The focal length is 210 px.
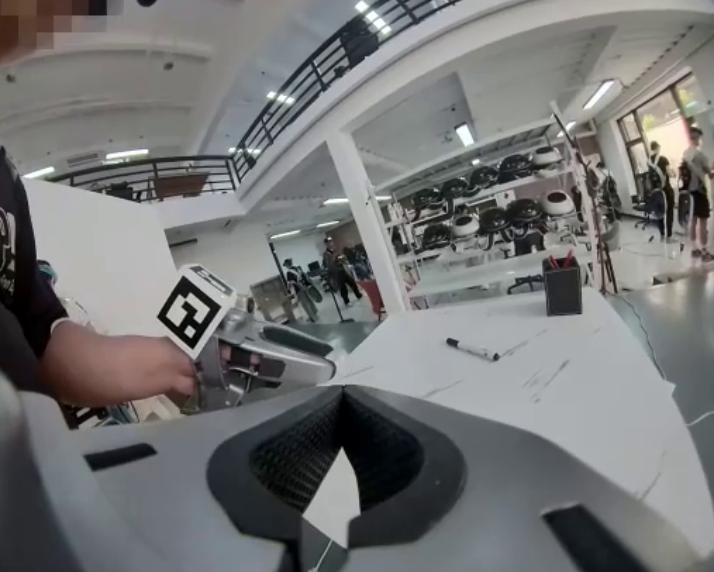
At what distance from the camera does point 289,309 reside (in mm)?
5198

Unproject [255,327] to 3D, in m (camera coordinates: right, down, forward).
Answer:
(-0.120, 0.049, 0.235)

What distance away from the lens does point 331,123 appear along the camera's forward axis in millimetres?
2084

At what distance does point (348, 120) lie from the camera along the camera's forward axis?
1973 mm

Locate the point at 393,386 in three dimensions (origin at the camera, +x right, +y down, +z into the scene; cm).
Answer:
(8.0, 21.7, 43.1)

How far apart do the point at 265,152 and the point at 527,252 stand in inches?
153.04

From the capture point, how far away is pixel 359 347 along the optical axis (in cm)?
67.3

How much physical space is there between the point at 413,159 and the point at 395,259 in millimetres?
3135

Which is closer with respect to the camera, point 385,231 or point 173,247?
point 385,231

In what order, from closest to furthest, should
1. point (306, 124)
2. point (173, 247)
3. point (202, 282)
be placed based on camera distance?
point (202, 282), point (306, 124), point (173, 247)

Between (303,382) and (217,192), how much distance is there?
485.4 cm

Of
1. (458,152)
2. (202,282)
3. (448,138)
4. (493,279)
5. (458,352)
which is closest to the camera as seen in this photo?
(202,282)

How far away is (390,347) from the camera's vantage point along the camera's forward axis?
0.605 metres

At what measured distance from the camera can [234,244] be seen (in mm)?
4490

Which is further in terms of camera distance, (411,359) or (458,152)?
(458,152)

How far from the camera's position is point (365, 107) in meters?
1.825

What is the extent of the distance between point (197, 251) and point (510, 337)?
5.166 metres

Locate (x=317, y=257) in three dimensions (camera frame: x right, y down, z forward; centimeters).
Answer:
(-98.3, -72.4, 522.3)

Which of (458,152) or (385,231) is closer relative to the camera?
(458,152)

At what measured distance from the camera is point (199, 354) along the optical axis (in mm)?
165

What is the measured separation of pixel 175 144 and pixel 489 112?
308.94 inches

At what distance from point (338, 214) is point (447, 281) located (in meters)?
3.655

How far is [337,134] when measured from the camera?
2.109 metres
